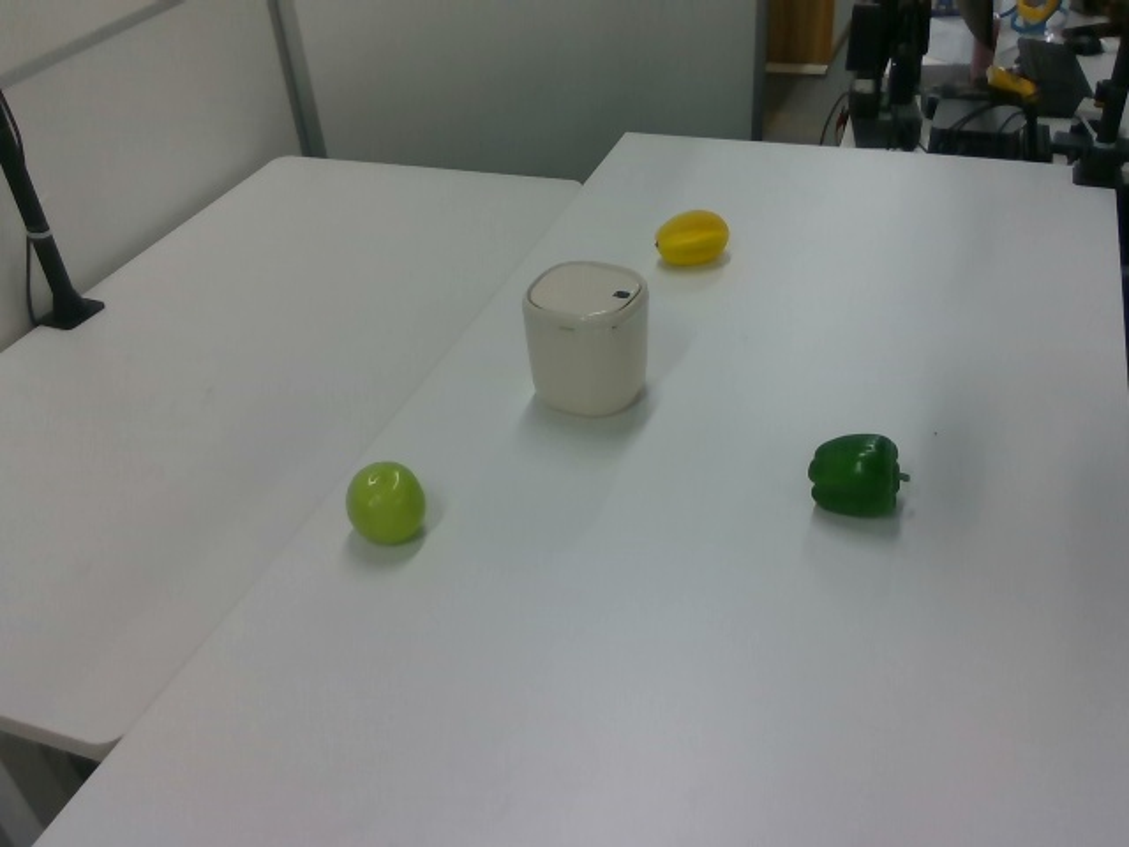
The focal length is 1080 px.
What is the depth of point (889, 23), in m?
0.991
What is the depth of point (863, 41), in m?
0.975
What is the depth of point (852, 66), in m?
0.986
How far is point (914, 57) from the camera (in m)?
1.062
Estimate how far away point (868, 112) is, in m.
1.012
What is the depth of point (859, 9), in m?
0.970
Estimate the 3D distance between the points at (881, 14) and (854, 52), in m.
0.038
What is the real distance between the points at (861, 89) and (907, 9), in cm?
9.0
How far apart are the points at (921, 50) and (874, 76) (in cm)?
11.8
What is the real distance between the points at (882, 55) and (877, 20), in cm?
4.0
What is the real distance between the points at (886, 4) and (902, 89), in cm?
12.0
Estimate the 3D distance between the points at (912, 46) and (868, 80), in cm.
9.1
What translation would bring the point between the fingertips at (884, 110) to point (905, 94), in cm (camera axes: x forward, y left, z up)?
2.5, -2.9, 2.3
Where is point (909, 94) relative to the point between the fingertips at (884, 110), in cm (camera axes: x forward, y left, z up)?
2.3, -3.2, 2.3
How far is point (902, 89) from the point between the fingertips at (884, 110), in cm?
4.5
